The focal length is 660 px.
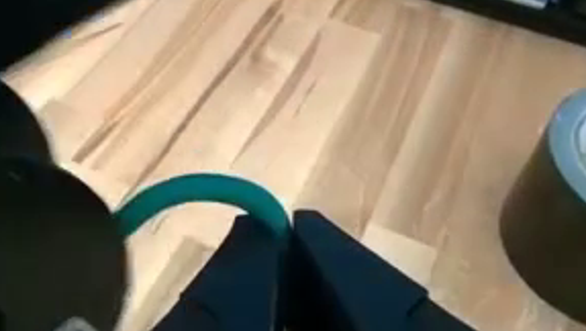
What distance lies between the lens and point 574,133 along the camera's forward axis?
346 millimetres

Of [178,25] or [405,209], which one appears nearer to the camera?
[405,209]

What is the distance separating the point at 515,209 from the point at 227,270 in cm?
31.9

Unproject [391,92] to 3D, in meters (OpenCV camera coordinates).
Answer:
(0.065, -0.050, 0.459)

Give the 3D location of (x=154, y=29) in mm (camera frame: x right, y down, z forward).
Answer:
(-104, -101, 479)

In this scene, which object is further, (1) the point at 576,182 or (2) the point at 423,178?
(2) the point at 423,178

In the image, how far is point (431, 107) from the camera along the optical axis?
454 mm

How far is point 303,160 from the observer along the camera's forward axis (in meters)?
0.412

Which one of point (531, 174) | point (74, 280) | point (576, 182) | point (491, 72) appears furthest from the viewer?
point (491, 72)

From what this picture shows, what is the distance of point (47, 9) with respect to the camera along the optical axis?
0.305 ft

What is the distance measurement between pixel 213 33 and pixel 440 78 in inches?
6.47

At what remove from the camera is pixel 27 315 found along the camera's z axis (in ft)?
0.307

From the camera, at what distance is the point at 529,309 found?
363 mm

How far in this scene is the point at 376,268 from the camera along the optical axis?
0.085 metres

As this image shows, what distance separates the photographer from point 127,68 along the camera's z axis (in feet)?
1.476

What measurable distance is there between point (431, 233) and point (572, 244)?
7.6cm

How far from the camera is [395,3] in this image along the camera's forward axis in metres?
0.528

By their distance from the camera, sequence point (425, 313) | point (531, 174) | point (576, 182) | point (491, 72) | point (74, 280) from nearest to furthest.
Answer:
point (425, 313) → point (74, 280) → point (576, 182) → point (531, 174) → point (491, 72)

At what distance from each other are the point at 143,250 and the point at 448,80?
0.246m

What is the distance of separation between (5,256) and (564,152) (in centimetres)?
30.0

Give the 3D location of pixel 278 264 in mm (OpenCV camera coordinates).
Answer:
(-2, 13, 86)

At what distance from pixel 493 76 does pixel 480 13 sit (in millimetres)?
71
